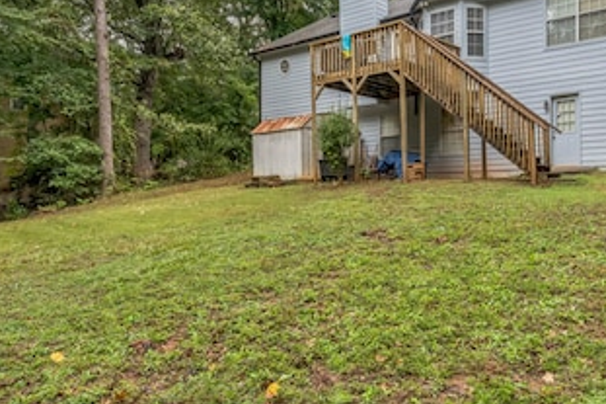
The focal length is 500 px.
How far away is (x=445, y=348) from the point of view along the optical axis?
3213mm

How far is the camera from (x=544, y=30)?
37.4ft

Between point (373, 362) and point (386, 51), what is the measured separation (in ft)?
31.9

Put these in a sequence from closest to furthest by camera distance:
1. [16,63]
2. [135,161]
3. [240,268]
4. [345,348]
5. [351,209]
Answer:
[345,348]
[240,268]
[351,209]
[16,63]
[135,161]

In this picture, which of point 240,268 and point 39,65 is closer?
point 240,268

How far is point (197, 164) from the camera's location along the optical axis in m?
20.5

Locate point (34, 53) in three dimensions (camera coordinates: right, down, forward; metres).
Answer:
(-7.30, -4.19, 15.88)

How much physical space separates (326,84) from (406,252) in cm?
841

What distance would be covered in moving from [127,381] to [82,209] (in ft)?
35.5

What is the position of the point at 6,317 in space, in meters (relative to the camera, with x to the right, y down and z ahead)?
(-2.64, 1.07, 5.26)

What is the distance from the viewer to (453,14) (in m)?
12.8

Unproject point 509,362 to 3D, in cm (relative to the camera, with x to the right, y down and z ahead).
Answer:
(130, 100, 292)

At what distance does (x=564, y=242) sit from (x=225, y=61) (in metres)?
14.5

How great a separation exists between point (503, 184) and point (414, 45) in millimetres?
3956

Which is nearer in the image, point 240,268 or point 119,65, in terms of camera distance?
point 240,268

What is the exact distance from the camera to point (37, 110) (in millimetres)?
17592

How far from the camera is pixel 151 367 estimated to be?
370 centimetres

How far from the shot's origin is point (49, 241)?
29.5 feet

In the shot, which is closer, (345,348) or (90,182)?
(345,348)

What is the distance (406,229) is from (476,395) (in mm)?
3674

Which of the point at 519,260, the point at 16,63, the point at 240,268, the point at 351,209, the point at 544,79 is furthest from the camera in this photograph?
the point at 16,63

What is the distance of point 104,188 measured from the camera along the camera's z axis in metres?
15.6

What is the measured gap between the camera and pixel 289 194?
37.9 ft
